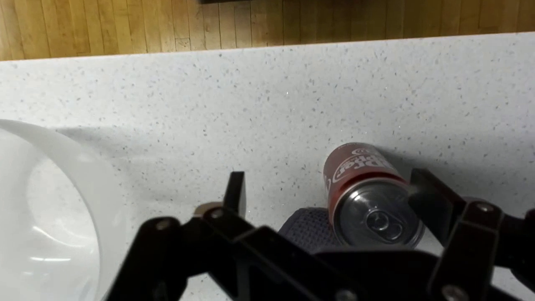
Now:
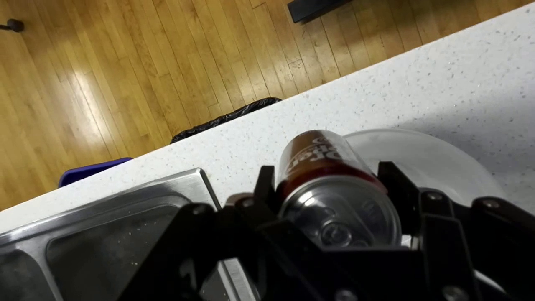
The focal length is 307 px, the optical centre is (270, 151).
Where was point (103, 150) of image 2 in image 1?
out of view
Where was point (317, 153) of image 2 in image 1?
moved
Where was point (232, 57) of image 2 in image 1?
[118, 8]
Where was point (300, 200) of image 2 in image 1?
moved
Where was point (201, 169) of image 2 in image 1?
out of view
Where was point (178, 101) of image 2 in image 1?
[44, 34]
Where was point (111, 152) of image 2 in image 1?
out of view
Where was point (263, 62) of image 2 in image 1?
[150, 26]
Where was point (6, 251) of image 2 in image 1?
out of view
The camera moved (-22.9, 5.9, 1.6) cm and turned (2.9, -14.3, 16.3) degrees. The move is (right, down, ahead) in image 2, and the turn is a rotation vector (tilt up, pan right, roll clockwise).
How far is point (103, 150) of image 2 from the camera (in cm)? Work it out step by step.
Same point in image 1: out of view, so can't triangulate
Depth by eye ≈ 158.0 cm
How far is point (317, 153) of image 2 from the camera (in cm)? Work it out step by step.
Same point in image 1: it moved, so can't triangulate
Depth by eye ≈ 15.8 cm
